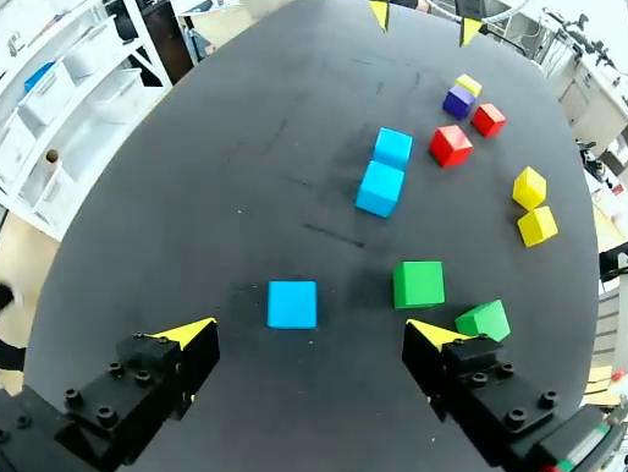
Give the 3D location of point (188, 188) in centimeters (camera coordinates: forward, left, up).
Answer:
(23.3, 12.5, 4.6)

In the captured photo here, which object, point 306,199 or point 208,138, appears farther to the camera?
point 208,138

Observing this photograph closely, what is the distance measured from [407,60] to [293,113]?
225 millimetres

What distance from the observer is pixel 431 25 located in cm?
39.7

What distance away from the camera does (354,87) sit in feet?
0.937

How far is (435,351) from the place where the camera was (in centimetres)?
7.4

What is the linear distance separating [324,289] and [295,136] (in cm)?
15.8

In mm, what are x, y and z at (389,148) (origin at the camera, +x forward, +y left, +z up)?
(207, -65, 75)

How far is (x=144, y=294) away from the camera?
0.192 metres

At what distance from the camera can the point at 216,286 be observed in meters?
0.196

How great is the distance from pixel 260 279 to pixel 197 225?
80mm

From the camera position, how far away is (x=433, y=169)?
0.234 metres

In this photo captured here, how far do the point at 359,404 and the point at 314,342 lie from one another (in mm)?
60

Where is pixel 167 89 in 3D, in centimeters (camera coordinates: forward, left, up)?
(128.3, 95.2, 94.9)

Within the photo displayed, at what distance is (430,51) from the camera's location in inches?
13.21

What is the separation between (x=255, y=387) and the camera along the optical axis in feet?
0.540

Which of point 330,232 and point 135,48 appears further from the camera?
point 135,48

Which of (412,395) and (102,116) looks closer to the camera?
(412,395)

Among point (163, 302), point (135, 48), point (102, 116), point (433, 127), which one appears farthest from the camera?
point (102, 116)

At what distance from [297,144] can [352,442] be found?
270 mm

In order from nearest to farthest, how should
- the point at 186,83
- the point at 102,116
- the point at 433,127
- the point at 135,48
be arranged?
1. the point at 433,127
2. the point at 186,83
3. the point at 135,48
4. the point at 102,116

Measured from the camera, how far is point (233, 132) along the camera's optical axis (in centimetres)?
25.9

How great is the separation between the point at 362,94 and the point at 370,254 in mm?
203
